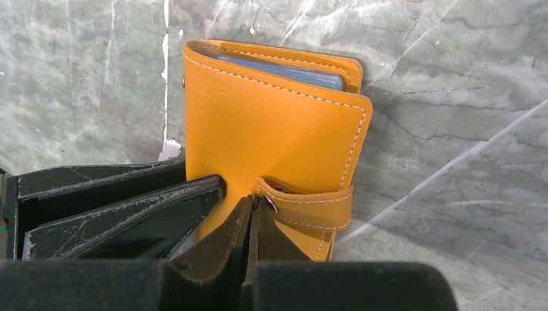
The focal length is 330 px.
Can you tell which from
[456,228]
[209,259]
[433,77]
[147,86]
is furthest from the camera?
[147,86]

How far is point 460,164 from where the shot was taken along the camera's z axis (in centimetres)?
11.8

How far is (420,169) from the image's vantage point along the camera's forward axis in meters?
0.126

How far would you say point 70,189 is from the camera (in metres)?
0.139

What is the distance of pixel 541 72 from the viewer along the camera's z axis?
0.317ft

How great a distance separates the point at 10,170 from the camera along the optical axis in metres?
0.304

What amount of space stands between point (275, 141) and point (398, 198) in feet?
0.182

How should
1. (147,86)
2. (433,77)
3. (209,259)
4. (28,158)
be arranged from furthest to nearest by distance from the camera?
(28,158)
(147,86)
(433,77)
(209,259)

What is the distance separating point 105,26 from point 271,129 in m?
0.108

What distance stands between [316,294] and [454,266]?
5.25 inches

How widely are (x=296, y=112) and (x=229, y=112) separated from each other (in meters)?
0.029

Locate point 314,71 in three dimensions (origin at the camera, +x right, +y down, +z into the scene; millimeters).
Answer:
(15, -30, 120)

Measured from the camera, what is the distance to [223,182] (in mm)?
154

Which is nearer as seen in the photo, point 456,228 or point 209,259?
point 209,259

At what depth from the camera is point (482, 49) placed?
0.100m

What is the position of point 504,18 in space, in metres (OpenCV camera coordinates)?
(0.065, -0.039, 0.095)

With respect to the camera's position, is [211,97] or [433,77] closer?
[433,77]

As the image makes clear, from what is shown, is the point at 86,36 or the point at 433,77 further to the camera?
the point at 86,36

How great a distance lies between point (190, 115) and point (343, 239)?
0.302ft

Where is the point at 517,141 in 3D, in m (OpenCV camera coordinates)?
(0.078, -0.005, 0.107)

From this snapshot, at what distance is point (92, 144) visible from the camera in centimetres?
21.9

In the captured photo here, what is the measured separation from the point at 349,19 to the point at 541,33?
0.054m

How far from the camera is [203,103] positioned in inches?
5.31
